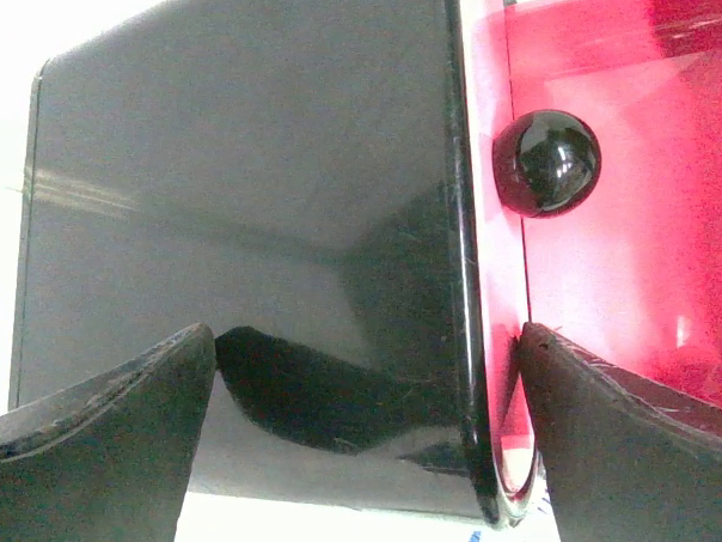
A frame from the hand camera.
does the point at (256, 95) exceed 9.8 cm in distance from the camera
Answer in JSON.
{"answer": true}
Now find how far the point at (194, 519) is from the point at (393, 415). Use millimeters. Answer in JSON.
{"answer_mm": 336}
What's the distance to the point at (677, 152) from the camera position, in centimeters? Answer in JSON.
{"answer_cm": 19.3}
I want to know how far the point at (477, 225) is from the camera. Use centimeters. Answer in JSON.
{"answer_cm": 11.6}
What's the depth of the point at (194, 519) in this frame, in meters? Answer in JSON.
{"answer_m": 0.387}
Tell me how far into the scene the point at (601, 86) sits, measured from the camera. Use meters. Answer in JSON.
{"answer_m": 0.209}
